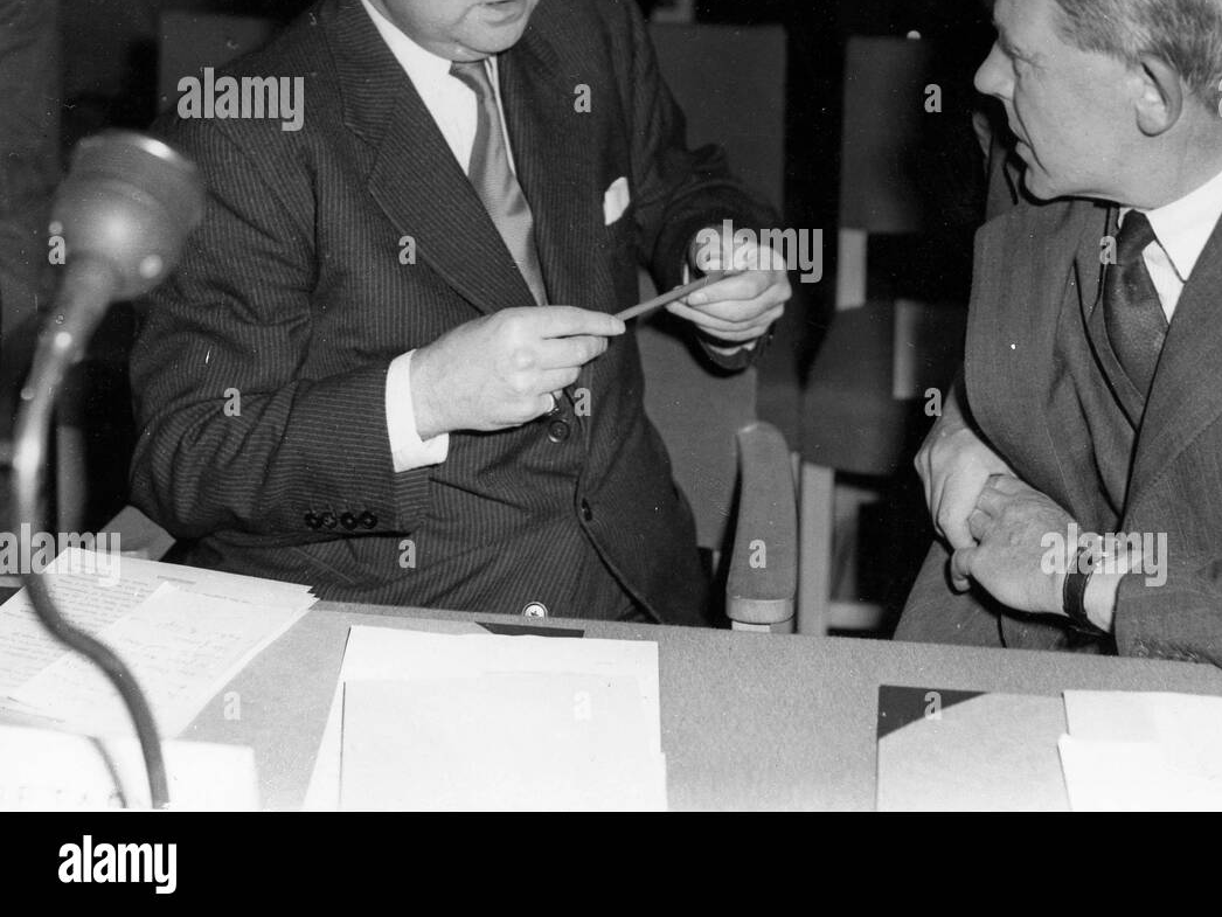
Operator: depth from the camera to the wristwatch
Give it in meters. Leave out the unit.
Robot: 1.63
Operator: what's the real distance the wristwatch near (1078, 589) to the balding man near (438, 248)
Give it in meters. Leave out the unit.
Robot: 0.55
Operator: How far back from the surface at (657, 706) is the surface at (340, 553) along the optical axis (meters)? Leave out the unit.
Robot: 0.29
